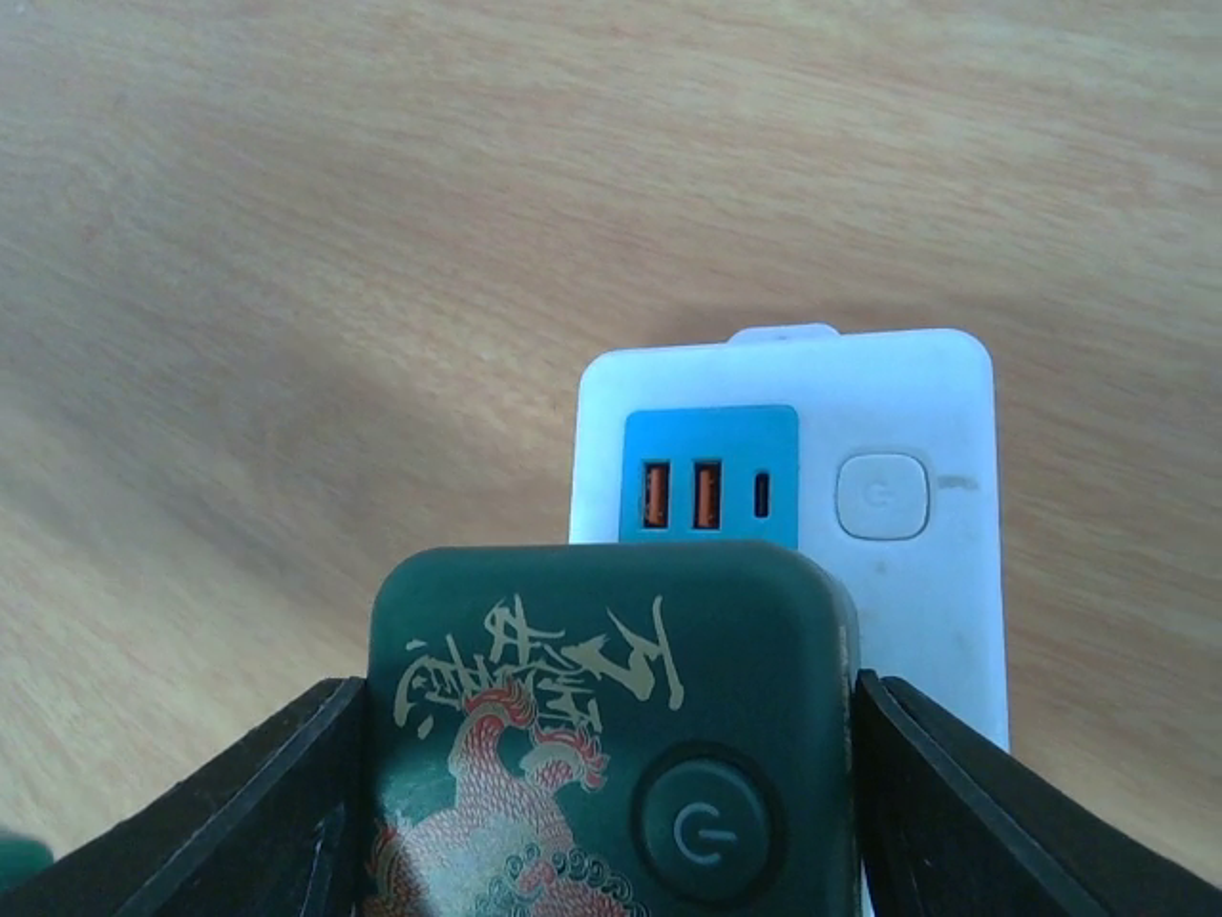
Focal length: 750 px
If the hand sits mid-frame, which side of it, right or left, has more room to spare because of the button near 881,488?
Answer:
left
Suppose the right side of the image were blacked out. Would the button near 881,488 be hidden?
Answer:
yes
